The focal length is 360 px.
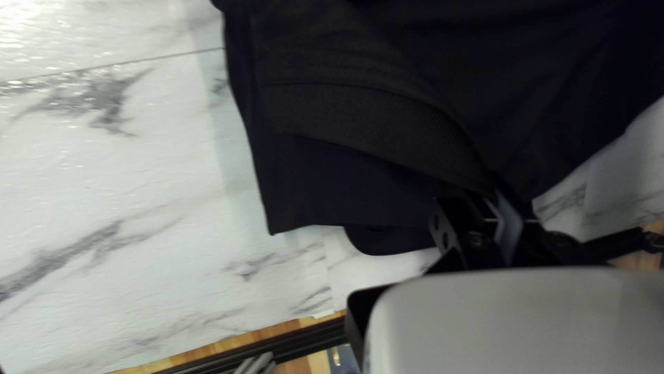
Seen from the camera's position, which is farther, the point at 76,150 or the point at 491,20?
the point at 491,20

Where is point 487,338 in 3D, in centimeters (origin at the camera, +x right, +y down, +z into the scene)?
(3.0, 2.7, 6.6)

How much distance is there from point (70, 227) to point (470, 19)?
1.228ft

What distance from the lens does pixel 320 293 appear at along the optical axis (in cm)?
37.9

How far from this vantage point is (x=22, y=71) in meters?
0.256

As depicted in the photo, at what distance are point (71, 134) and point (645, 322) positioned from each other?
0.332m

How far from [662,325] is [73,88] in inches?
13.04

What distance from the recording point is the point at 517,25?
1.064ft

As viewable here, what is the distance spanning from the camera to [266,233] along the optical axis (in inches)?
13.45

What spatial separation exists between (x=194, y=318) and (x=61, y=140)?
195mm

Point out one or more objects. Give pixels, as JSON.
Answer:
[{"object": "ribbed band", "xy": [387, 121]}]

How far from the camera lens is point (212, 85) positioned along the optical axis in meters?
0.288

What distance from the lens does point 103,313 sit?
0.331 m

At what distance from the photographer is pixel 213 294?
351mm

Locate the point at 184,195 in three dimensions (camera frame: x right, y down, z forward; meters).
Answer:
(-0.117, 0.006, 0.312)

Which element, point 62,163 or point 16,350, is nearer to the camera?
point 62,163

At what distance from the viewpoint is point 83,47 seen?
0.853ft

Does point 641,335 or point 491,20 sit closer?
point 641,335
